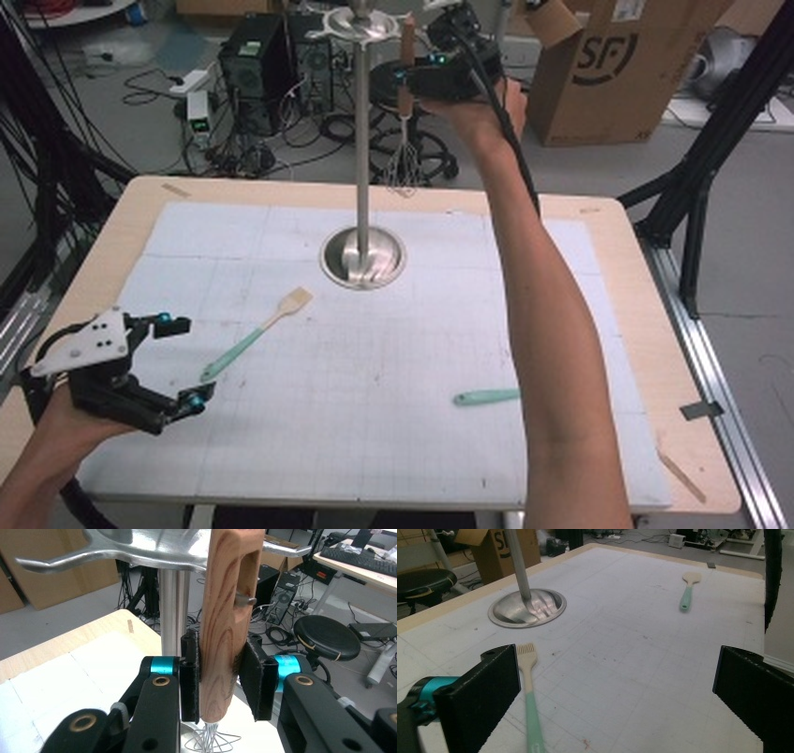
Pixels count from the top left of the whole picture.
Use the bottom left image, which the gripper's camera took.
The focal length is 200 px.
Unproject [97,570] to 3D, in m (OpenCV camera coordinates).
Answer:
(-0.878, -0.612, 1.761)

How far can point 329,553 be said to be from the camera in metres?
1.209

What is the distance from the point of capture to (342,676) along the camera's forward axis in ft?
4.672

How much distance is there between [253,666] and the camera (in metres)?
0.081

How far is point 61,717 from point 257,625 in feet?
5.011

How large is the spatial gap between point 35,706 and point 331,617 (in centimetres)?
227.3

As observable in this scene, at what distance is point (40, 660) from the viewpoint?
1.689 feet

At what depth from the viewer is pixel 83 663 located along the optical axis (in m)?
0.501

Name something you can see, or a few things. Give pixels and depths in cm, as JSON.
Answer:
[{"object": "whisk", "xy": [230, 617], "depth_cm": 8.0}]

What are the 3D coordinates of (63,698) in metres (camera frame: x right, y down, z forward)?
(-0.290, 0.124, 0.432)

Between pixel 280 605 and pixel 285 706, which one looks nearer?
pixel 285 706

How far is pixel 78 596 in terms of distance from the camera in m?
1.749

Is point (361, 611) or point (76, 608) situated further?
point (361, 611)

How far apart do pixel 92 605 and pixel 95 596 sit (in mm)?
140

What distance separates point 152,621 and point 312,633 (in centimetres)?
107.8

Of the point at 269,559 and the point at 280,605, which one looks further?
the point at 269,559

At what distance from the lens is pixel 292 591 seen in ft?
4.913

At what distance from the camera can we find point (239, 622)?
83 mm
